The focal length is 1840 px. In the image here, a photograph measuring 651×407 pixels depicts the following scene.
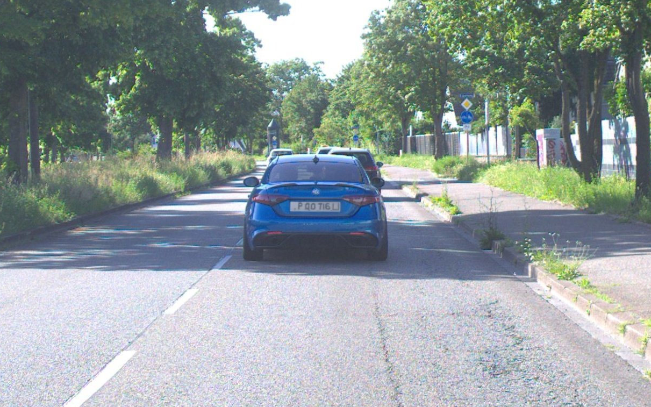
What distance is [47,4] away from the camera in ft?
118

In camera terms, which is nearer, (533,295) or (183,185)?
(533,295)

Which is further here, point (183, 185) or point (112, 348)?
point (183, 185)

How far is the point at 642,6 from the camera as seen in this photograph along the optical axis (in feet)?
99.8

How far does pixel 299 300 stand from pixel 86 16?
18.9 meters

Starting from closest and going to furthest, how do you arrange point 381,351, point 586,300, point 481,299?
point 381,351 → point 586,300 → point 481,299

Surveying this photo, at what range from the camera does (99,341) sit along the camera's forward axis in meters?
15.1

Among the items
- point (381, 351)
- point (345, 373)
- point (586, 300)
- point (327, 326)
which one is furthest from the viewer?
point (586, 300)

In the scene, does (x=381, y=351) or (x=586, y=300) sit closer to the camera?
(x=381, y=351)

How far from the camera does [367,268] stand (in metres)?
24.3

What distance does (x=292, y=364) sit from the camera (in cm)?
1345

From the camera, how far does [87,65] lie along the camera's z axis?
4101 centimetres

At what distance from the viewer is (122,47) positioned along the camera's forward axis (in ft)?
135

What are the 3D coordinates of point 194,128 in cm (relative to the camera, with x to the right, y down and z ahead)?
(-552, -314, 7770)

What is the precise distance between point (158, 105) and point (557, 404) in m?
66.2

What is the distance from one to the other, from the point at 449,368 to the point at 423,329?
2834mm

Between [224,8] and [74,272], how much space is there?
175 ft

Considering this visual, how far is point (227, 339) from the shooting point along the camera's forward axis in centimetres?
1512

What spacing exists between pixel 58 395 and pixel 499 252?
16.1 m

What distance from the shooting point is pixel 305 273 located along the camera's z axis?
75.9 feet

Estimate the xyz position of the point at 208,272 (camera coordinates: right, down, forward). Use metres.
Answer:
(-1.47, 0.87, 23.24)

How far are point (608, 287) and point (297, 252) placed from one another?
5.39 metres

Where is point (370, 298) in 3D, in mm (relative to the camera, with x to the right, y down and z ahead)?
(469, 988, 19363)
